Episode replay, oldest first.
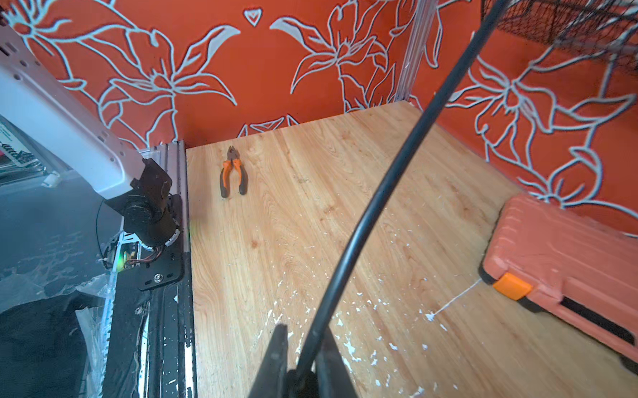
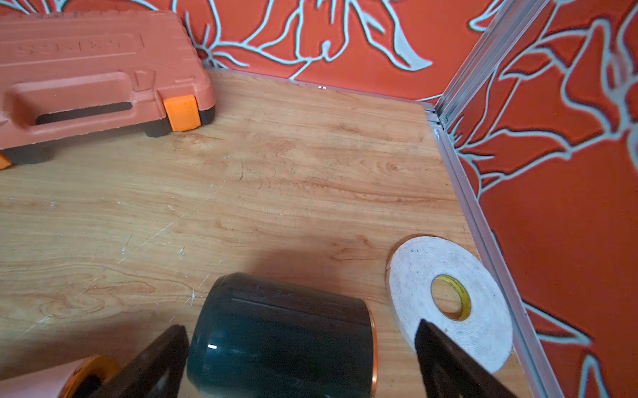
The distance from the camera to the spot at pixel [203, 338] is 0.138 m.
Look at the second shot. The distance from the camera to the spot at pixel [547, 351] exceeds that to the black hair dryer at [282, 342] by 0.159 m.
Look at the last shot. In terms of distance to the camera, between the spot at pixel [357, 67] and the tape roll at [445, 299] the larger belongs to the spot at pixel [357, 67].
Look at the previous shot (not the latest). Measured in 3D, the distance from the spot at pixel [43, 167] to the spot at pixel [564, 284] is 0.940 m.
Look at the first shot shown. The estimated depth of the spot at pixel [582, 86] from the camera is 0.432 m.
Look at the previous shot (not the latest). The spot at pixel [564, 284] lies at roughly 0.324 m from the camera.
